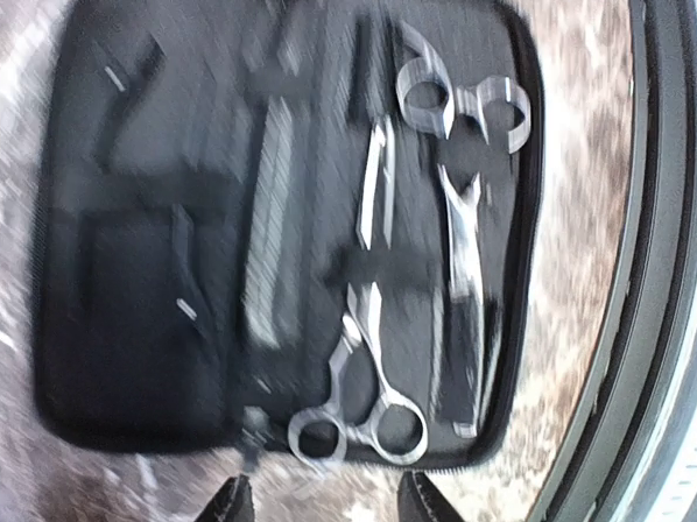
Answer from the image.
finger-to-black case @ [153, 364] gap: 9.4cm
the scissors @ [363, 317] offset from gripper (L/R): right: 1.5cm
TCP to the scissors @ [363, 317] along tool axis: 7.2cm
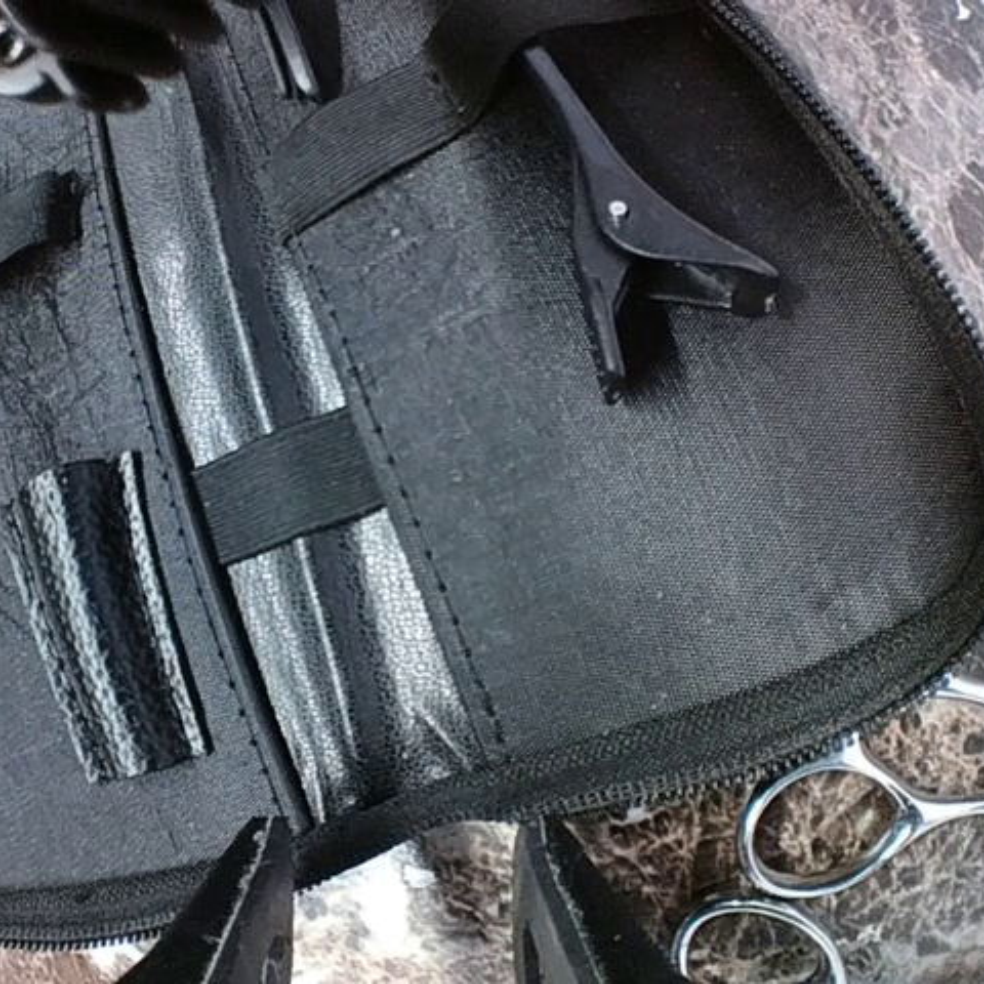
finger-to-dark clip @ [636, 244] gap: 9.1cm
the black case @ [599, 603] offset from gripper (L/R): right: 2.8cm
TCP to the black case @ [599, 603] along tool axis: 1.9cm
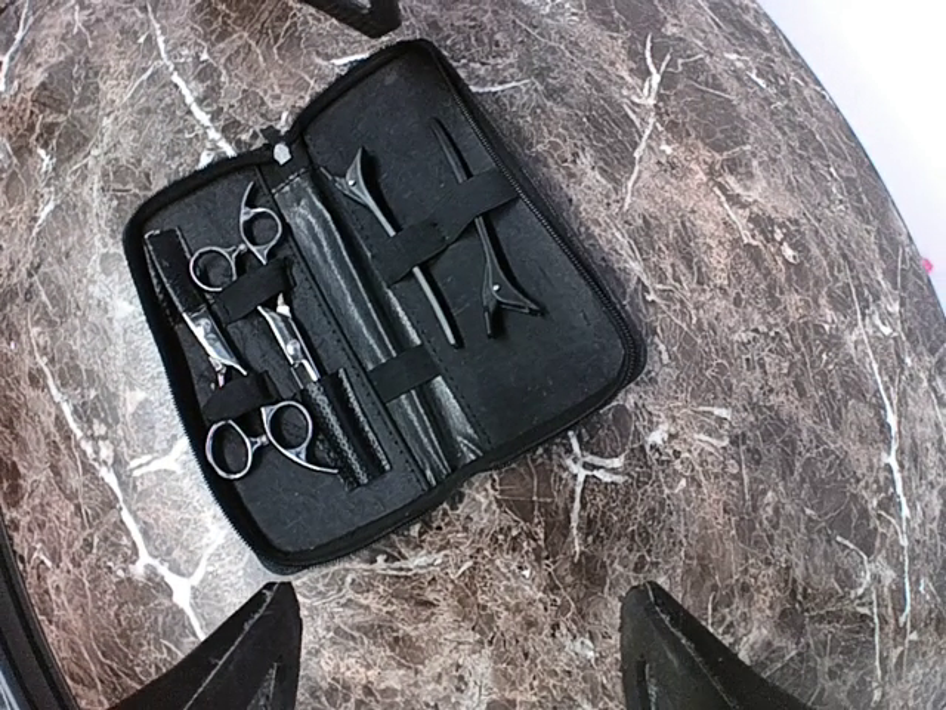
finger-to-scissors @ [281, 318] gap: 18.3cm
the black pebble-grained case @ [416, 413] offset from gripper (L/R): left: 2.2cm
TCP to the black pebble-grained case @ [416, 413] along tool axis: 14.2cm
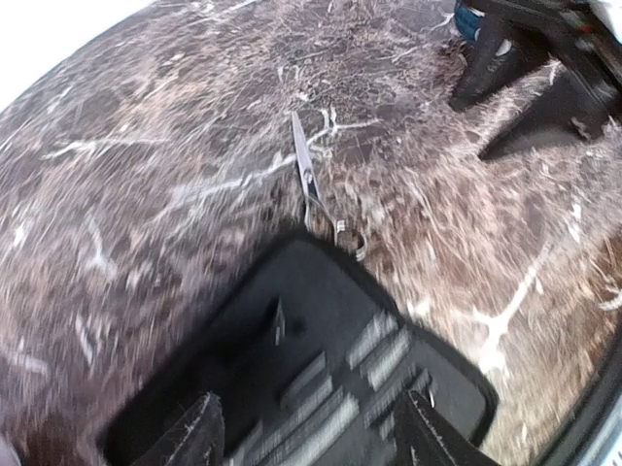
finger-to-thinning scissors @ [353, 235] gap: 17.3cm
